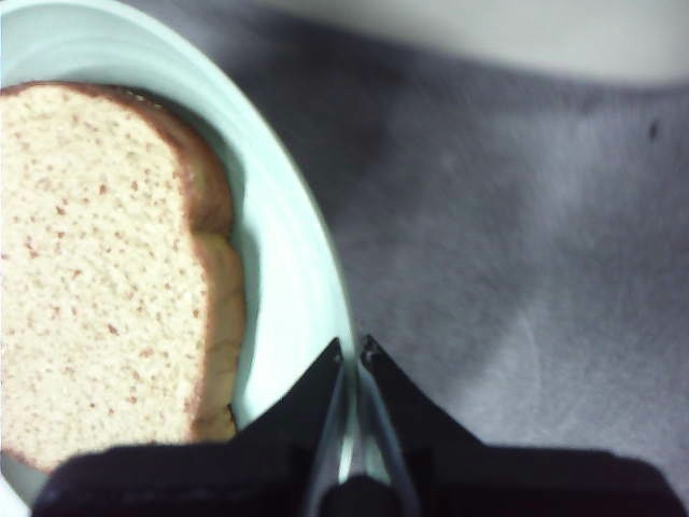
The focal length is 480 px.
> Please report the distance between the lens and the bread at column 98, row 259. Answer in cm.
15.5 centimetres.
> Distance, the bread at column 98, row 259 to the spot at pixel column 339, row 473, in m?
0.101 metres.
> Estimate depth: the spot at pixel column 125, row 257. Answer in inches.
6.0 inches.
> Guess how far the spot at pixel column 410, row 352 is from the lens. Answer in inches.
8.1 inches.
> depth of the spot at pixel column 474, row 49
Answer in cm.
20.4 centimetres.
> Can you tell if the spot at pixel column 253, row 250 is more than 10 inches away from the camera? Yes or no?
No.
